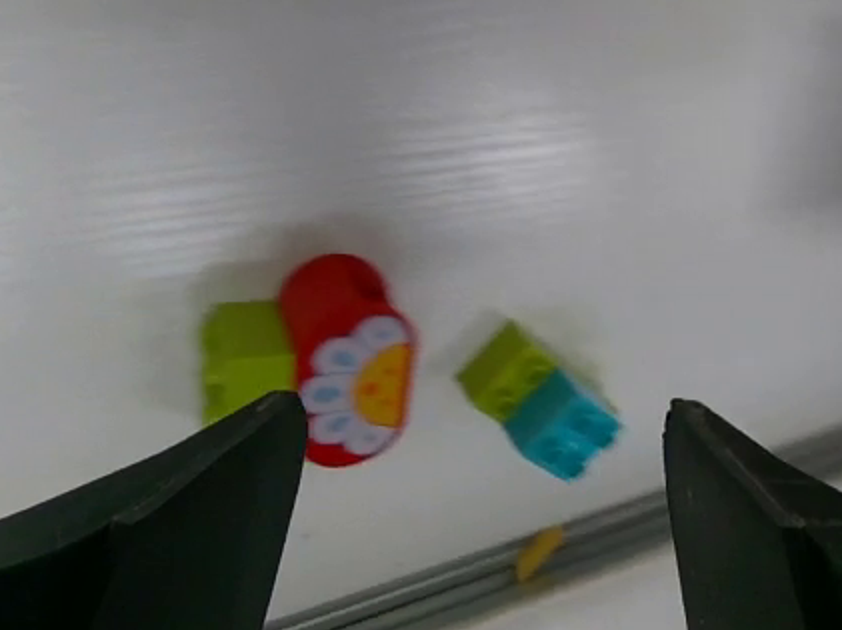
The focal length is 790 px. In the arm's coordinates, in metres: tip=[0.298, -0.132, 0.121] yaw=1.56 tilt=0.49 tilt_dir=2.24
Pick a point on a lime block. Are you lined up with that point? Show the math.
Lime block: pixel (243, 359)
Spot straight below the gripper: (344, 184)
Offset right in the image ≈ -0.040 m
Offset up in the image ≈ -0.034 m
Image right, in the arm's axes = (cos(yaw), sin(yaw)) = (cos(1.56), sin(1.56)) = (0.011, 1.000)
Image up, in the arm's axes = (-sin(yaw), cos(yaw)) = (-1.000, 0.011)
Move = offset right × image right + offset up × image up = -0.040 × (0.011, 1.000) + (-0.034) × (-1.000, 0.011) = (0.034, -0.040) m
Goal = tip + move = (0.298, -0.132) + (0.034, -0.040) = (0.332, -0.172) m
Distance to move = √(0.034² + (-0.040)²) = 0.052 m
Lined up (within 0.02 m)? 0.052 ≥ 0.02, so no
